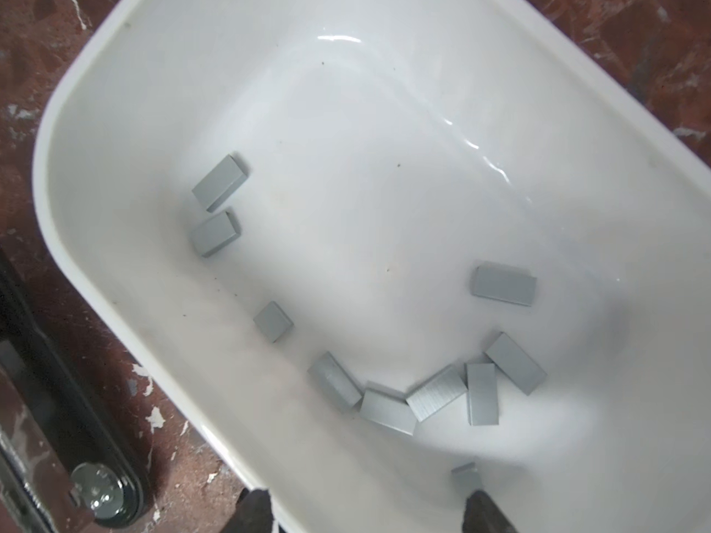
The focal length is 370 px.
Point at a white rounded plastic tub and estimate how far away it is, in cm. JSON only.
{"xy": [363, 76], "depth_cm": 18.3}
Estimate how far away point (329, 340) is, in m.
0.183
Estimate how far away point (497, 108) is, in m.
0.159
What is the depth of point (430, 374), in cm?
17.8
